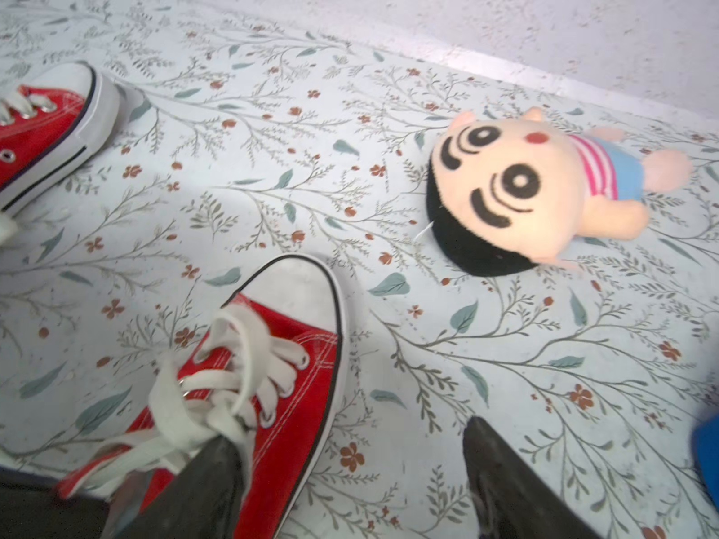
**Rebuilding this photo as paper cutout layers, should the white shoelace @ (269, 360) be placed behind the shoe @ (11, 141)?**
No

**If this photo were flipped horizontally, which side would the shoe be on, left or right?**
Right

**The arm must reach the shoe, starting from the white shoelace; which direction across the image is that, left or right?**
Left

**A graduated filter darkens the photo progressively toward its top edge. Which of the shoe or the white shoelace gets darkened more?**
The shoe

